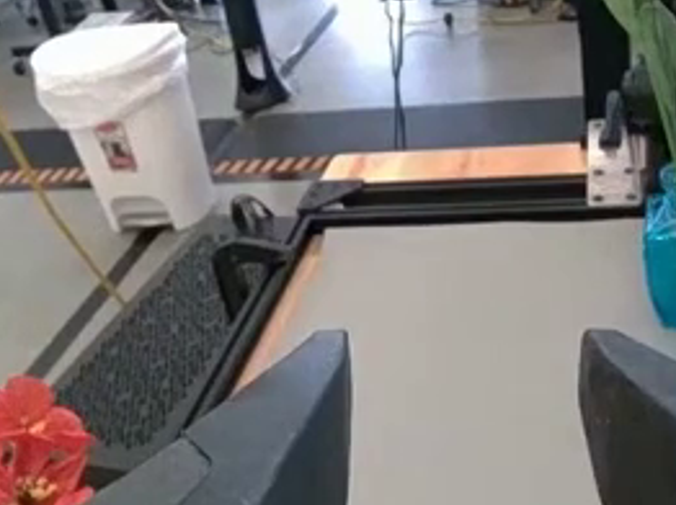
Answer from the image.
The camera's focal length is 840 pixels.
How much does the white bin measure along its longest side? 0.61 metres
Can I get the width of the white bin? 0.37 metres
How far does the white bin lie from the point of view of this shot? 2.33 metres
